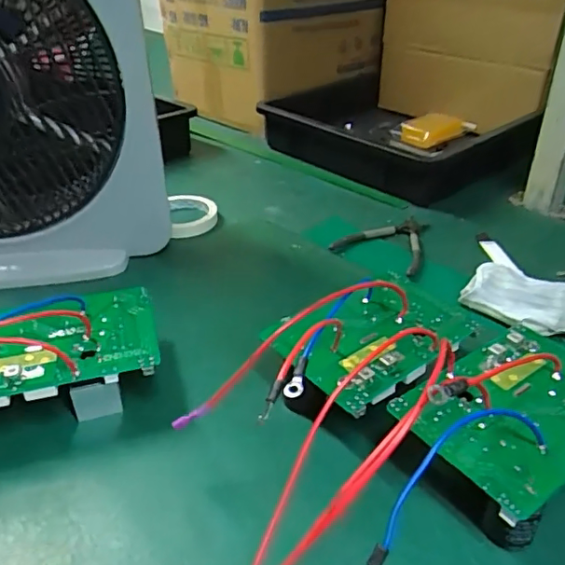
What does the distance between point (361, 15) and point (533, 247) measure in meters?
0.561

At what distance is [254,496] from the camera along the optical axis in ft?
1.272

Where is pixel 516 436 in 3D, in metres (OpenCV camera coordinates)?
(0.154, 0.101, 0.358)

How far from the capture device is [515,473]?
33.6cm

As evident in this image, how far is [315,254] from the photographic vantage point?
65.8 centimetres

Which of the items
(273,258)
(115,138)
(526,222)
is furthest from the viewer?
(526,222)

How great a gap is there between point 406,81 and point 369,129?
0.146 meters

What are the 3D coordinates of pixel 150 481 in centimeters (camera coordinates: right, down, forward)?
(-9.6, 14.4, 39.4)

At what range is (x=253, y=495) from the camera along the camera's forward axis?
390mm

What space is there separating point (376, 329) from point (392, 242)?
0.256 metres

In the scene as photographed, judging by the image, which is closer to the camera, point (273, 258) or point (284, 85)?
point (273, 258)

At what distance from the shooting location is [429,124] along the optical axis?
3.182ft

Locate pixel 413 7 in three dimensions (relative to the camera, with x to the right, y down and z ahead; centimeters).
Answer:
(24.6, -51.5, 102.1)

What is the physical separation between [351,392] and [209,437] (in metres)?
0.117

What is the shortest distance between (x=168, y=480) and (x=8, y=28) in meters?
0.430

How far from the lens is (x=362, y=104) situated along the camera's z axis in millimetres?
1087

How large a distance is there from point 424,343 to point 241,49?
0.679 m

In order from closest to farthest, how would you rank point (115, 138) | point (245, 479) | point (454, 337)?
point (245, 479)
point (454, 337)
point (115, 138)

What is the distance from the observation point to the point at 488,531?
1.189 feet

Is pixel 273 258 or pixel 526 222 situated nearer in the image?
pixel 273 258

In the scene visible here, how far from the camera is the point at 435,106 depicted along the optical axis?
104.4 centimetres

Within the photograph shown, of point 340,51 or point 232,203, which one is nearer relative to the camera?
point 232,203

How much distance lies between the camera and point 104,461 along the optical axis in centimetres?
40.7
